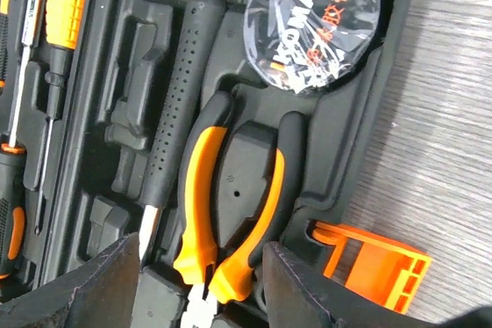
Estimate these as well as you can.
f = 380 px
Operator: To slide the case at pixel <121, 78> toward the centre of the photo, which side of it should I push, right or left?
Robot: left
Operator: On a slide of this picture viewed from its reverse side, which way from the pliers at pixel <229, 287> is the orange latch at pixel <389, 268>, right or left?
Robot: left
